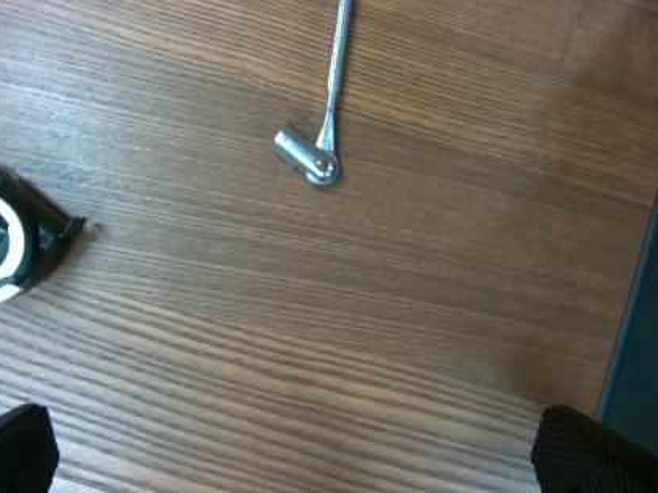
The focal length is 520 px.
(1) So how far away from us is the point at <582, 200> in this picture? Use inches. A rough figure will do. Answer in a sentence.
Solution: The range from the camera to the point at <582, 200> is 11 in.
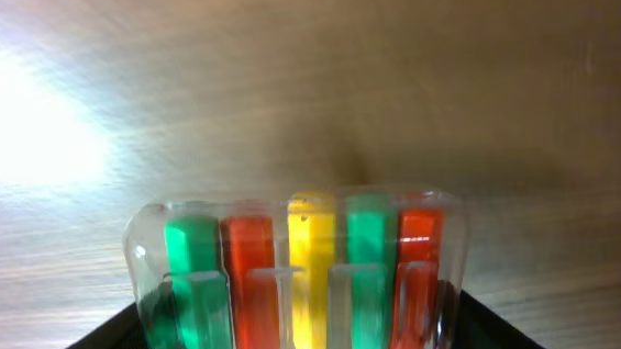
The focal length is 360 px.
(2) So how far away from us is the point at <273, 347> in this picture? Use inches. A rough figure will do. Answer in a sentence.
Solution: The range from the camera to the point at <273, 347> is 3 in.
